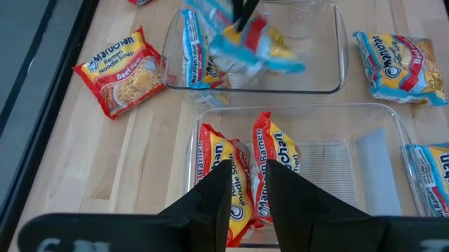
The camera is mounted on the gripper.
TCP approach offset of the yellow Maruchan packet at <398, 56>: 26.2 cm
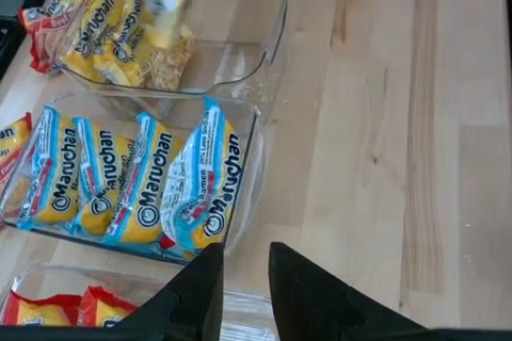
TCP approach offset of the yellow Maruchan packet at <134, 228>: 17.9 cm
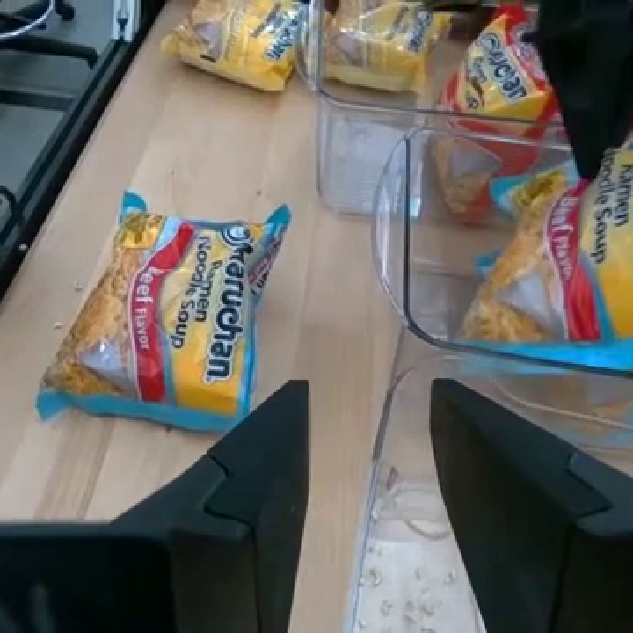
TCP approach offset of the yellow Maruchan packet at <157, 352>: 17.5 cm
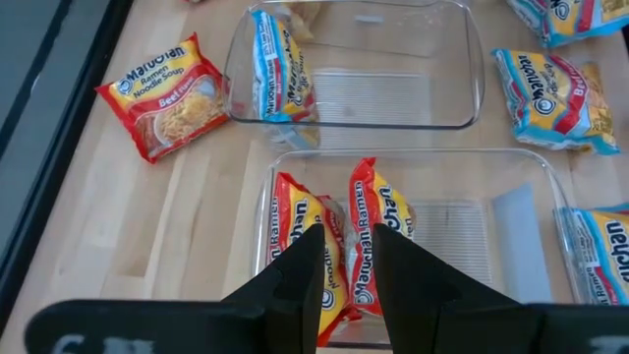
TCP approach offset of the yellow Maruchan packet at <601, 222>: 16.6 cm
